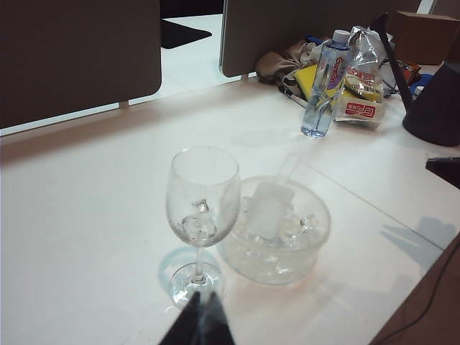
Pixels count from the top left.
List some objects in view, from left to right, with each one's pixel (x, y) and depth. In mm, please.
- black mat: [172, 34]; 1304 mm
- ice cube: [192, 226]; 314 mm
- ice cube: [202, 205]; 301 mm
- clear wine glass: [203, 192]; 293 mm
- ice cube: [209, 227]; 317 mm
- translucent plastic scoop: [270, 203]; 497 mm
- beige cloth: [273, 67]; 955 mm
- clear bowl: [286, 258]; 454 mm
- yellow sponge: [305, 77]; 899 mm
- clear water bottle: [335, 57]; 665 mm
- plastic snack bag: [359, 102]; 809 mm
- cardboard box: [418, 39]; 1262 mm
- black kettle: [434, 116]; 794 mm

